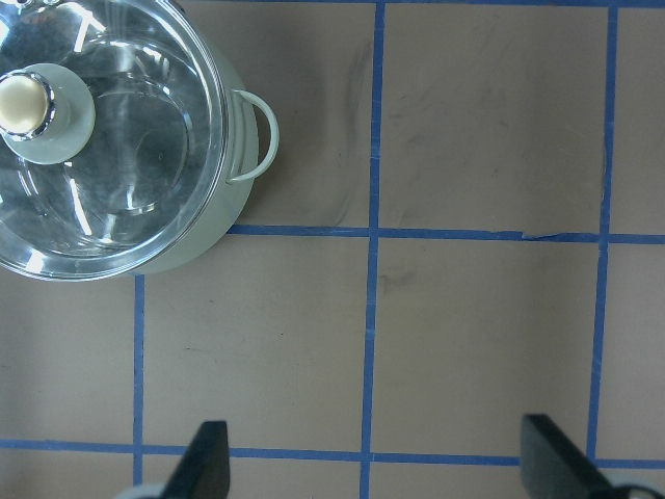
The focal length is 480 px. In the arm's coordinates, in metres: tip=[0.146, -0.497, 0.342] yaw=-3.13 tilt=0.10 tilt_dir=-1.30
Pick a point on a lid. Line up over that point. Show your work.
Lid: pixel (126, 167)
Spot straight below the gripper: (356, 305)
Gap right in the picture ≈ -0.184 m
Gap up in the picture ≈ 0.128 m
Picture right, in the arm's axes = (cos(yaw), sin(yaw)) = (cos(-3.13), sin(-3.13)) = (-1.000, -0.012)
Picture up, in the arm's axes = (-sin(yaw), cos(yaw)) = (0.012, -1.000)
Move = gap right * picture right + gap up * picture up = -0.184 * (-1.000, -0.012) + 0.128 * (0.012, -1.000) = (0.186, -0.126) m
Target = tip + move = (0.146, -0.497) + (0.186, -0.126) = (0.332, -0.623) m
Distance to move = sqrt(0.186^2 + (-0.126)^2) = 0.225 m
Already lined up (within 0.02 m)? 0.225 >= 0.02, so no
